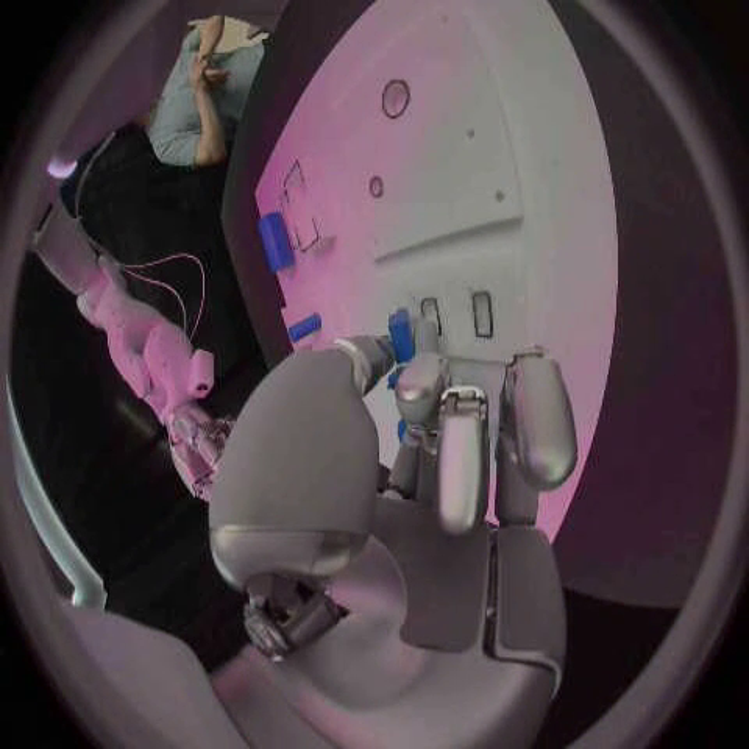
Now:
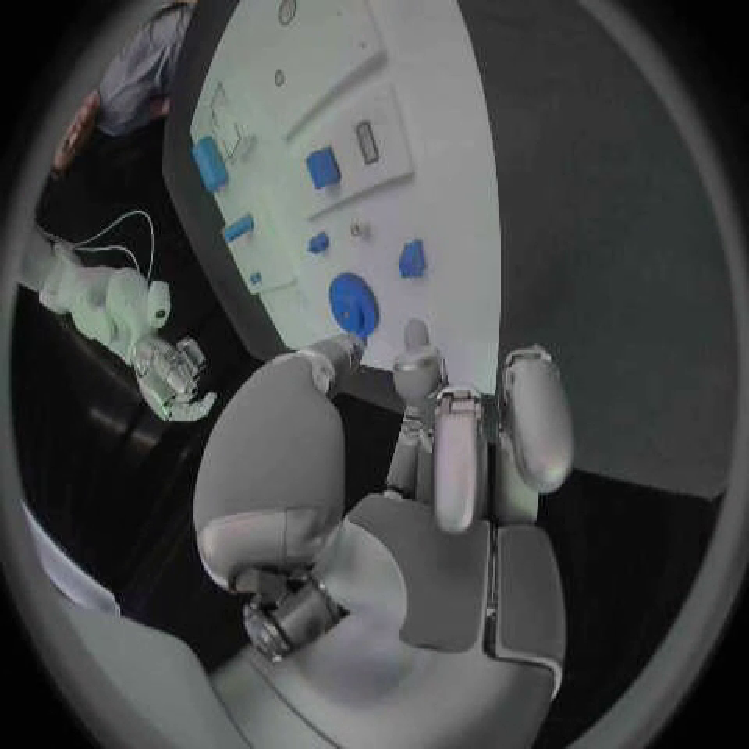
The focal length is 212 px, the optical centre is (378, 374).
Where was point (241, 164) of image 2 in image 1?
[313, 260]
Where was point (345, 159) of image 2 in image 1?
[451, 320]
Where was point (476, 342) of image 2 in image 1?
[545, 505]
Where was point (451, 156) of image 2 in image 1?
[567, 355]
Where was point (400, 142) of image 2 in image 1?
[520, 329]
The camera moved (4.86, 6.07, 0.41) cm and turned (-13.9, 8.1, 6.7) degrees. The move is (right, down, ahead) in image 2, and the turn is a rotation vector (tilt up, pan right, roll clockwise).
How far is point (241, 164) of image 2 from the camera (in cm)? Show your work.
Same point in image 1: (313, 260)
Lens distortion: too large to triangulate
Estimated depth ~ 17.2 cm
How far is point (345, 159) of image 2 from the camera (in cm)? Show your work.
Same point in image 1: (451, 320)
Lens distortion: too large to triangulate
Estimated depth ~ 12.3 cm
